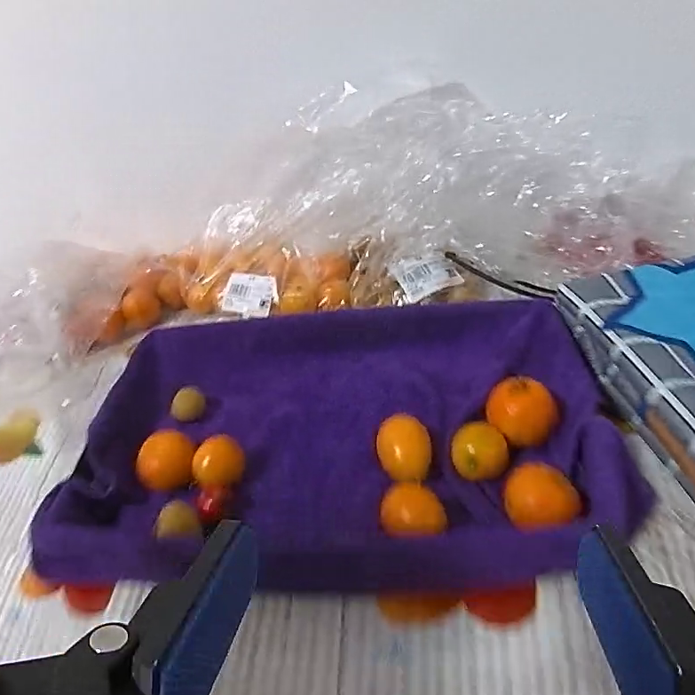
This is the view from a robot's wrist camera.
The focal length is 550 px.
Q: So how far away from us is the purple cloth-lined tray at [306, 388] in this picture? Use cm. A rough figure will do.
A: Somewhere near 40 centimetres.
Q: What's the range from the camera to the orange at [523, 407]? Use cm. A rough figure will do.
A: It's about 32 centimetres away.
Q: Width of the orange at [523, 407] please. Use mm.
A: Around 44 millimetres, I'd say.
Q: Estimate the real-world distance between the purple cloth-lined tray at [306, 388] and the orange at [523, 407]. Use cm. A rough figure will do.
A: Roughly 16 centimetres in a straight line.
